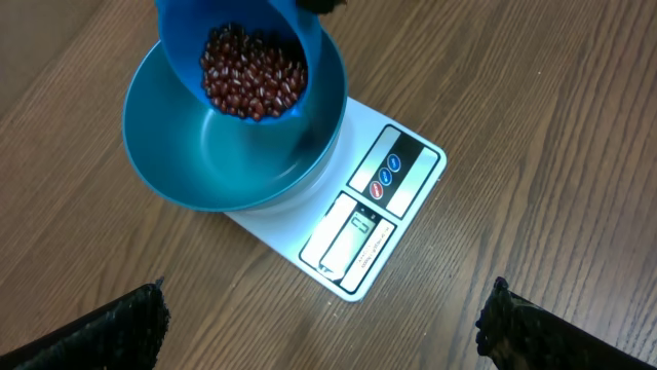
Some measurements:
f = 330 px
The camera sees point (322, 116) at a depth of 0.274 m.
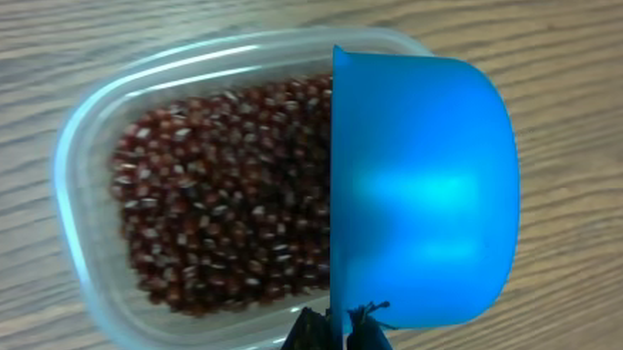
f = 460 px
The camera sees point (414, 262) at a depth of 0.102 m.
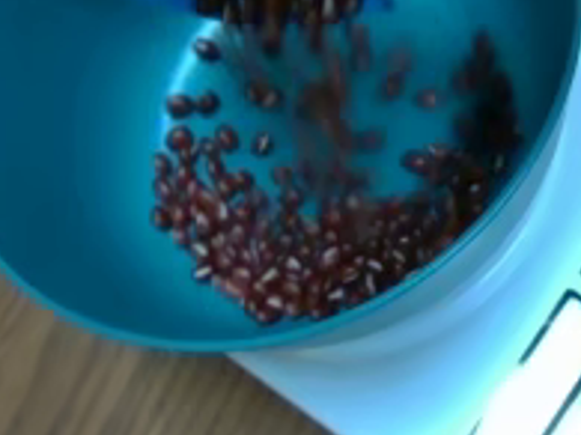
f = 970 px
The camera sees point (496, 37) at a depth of 0.283 m.
